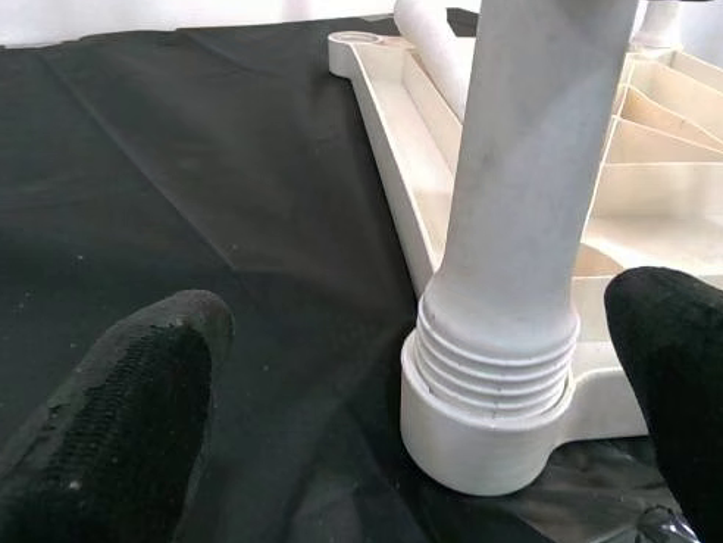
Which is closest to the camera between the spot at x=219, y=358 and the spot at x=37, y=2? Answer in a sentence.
Between the spot at x=219, y=358 and the spot at x=37, y=2, the one closer to the camera is the spot at x=219, y=358.
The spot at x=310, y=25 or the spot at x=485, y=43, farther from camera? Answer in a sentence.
Comparing the spot at x=485, y=43 and the spot at x=310, y=25, the more distant object is the spot at x=310, y=25.
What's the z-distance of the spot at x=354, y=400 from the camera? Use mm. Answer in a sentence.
The scene depth at the spot at x=354, y=400 is 233 millimeters.
